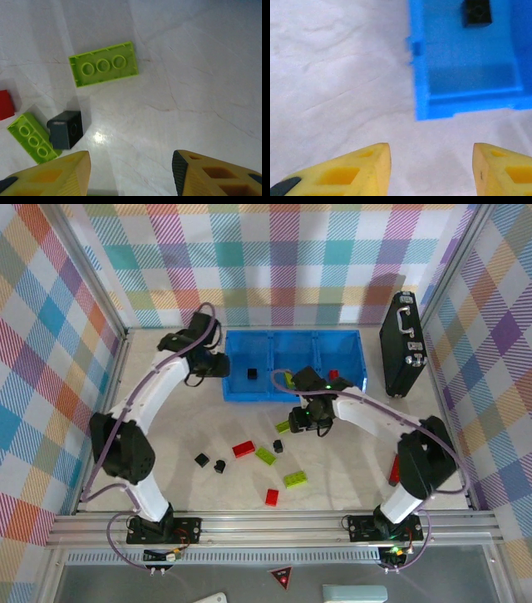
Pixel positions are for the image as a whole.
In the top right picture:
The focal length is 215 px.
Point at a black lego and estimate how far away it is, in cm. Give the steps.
Pixel: (477, 12)
Edges: (462, 13), (490, 11)
Size in pixels = √((490 − 462)² + (13 − 11)²) = 28 px
Real size ≈ 3.4 cm
Distance = focal length × real size / size in pixels = 215 × 3.4 / 28 = 26.1 cm
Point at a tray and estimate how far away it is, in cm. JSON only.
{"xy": [417, 78], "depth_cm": 16.4}
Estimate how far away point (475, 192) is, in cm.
27.9
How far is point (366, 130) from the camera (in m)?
0.27
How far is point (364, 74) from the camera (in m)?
0.27
